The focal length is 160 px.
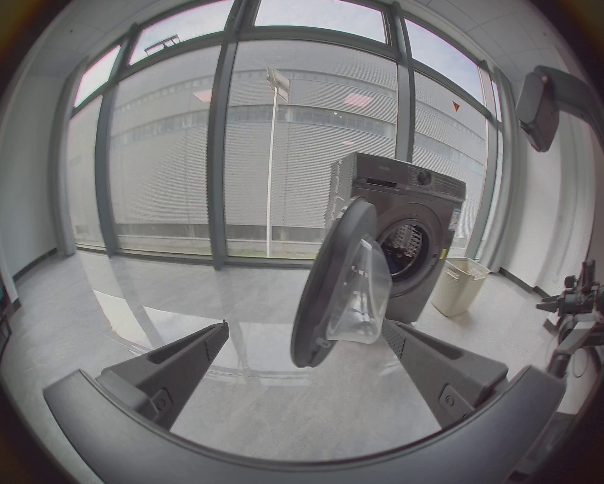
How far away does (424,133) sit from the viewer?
1025mm

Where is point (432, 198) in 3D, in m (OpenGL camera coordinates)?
(0.525, 0.169, -0.537)

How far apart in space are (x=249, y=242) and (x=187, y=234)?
0.59 metres

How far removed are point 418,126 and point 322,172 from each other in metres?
0.94

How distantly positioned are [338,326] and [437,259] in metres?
0.69

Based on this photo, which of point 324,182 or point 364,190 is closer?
point 364,190

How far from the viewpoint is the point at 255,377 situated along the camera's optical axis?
0.52 m

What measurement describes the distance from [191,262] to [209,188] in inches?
27.92

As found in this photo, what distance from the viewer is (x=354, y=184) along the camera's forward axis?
0.52 meters

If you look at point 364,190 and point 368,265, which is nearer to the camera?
point 368,265

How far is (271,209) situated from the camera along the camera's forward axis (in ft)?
4.19

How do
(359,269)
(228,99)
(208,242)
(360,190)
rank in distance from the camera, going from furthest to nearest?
(208,242)
(228,99)
(360,190)
(359,269)

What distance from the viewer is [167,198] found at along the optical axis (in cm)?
113.9

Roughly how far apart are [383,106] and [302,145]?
0.78 meters

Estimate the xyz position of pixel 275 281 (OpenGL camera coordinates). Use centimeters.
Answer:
(-19.8, -30.5, -118.7)

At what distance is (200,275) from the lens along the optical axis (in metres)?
1.15

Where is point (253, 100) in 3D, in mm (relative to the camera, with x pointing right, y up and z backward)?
(-366, 1057, -958)

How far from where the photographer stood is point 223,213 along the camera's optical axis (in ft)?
4.06

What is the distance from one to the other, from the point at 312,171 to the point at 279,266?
0.82m

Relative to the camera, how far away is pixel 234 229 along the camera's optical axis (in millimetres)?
1316

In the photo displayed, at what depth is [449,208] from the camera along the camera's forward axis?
0.55 metres

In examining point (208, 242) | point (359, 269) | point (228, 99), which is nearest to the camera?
point (359, 269)

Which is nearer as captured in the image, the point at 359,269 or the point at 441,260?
the point at 359,269
